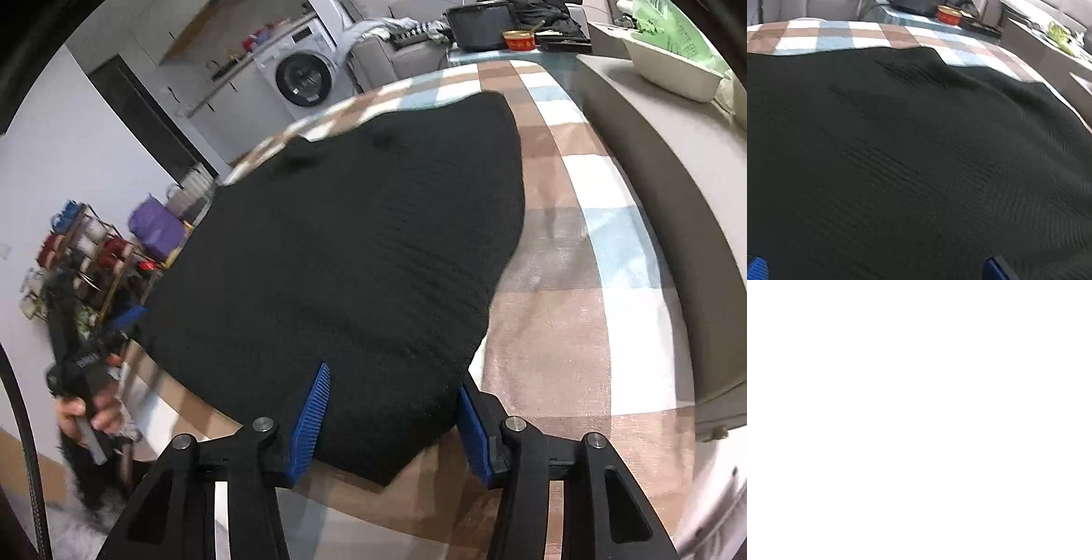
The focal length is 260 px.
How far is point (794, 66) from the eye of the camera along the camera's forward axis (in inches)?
12.31

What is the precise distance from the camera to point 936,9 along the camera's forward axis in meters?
1.37

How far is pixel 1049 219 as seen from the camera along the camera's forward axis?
212 mm

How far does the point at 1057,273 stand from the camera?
16.4cm

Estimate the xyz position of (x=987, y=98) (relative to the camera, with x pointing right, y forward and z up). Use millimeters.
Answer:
(98, 361, 61)

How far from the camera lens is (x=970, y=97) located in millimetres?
348

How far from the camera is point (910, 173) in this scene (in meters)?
0.21

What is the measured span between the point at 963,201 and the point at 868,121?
12.0 cm

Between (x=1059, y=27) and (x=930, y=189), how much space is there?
1351mm

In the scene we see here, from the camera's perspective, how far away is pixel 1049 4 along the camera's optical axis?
3119 millimetres

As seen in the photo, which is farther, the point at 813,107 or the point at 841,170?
the point at 813,107

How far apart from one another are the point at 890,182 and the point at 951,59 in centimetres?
35.3

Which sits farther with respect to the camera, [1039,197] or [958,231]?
[1039,197]

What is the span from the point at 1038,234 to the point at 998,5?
12.015 feet

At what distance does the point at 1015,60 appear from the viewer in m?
0.62

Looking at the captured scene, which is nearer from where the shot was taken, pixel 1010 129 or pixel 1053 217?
pixel 1053 217

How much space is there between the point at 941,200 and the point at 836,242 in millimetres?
87

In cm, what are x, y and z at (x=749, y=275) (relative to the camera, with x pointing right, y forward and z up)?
(-7.2, 8.3, -5.8)

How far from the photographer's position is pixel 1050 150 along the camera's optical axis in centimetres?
30.5

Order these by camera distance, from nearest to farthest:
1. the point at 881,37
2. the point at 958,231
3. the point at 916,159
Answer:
1. the point at 958,231
2. the point at 916,159
3. the point at 881,37

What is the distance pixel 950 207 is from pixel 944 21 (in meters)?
1.36

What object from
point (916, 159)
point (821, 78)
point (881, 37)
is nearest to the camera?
point (916, 159)

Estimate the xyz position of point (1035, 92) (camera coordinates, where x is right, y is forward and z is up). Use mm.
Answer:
(206, 420, 89)
